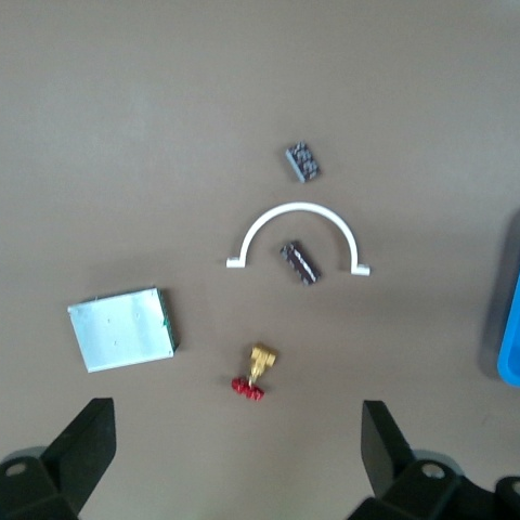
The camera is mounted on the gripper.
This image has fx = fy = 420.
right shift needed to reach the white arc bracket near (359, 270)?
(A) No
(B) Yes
B
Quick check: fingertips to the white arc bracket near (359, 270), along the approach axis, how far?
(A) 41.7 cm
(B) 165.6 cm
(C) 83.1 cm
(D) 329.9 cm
A
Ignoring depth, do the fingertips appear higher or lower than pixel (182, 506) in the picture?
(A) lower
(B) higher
B
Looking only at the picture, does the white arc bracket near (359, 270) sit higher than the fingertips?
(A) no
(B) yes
B
